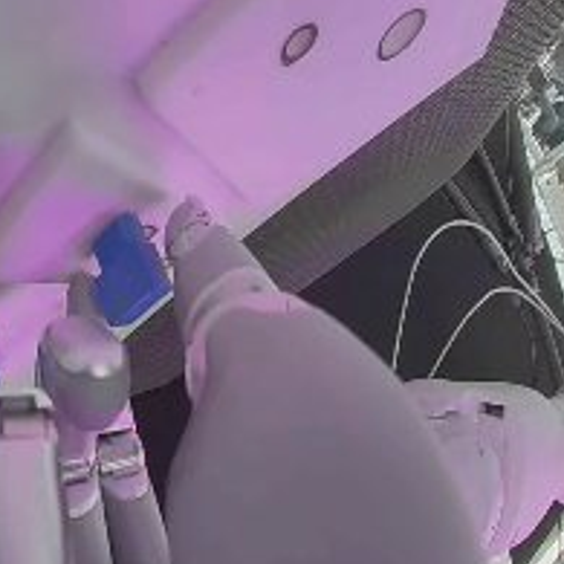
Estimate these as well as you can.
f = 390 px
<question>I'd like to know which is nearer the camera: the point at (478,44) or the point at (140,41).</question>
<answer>The point at (140,41)</answer>
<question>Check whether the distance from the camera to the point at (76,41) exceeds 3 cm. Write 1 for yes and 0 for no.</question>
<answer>1</answer>
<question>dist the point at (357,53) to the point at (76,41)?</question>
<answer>Approximately 9.5 cm</answer>
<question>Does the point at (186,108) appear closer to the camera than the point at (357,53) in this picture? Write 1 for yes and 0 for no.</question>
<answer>1</answer>
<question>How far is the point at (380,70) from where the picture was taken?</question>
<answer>Approximately 15.4 cm</answer>
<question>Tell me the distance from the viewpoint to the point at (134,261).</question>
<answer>Approximately 11.9 cm</answer>
